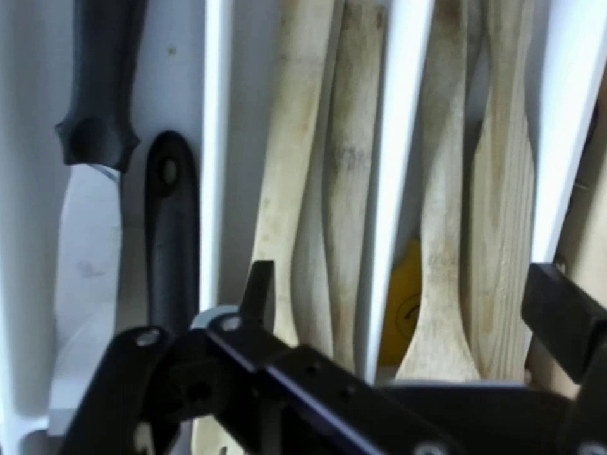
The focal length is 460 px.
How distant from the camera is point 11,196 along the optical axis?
212 millimetres

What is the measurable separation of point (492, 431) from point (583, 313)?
0.061 metres

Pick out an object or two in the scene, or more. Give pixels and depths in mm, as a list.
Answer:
- wooden spatula [441, 253]: 246 mm
- black-handled knife [105, 83]: 205 mm

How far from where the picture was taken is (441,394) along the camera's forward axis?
0.303 feet

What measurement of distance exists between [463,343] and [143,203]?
0.185 m

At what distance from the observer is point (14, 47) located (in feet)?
0.662

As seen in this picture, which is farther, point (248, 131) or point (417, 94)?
point (248, 131)

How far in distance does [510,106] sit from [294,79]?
11.4cm

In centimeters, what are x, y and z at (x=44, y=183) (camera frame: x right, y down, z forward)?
(-12.5, -2.1, 22.7)

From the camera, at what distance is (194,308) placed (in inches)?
9.66

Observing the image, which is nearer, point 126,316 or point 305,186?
point 305,186

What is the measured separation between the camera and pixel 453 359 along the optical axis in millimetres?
255

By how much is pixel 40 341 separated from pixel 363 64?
21.5cm

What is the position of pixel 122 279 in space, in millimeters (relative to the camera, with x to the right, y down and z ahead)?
(-98, 28, 253)

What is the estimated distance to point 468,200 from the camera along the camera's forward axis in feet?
0.831

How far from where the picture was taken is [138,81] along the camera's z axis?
0.771 feet

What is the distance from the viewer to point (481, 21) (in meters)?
0.242
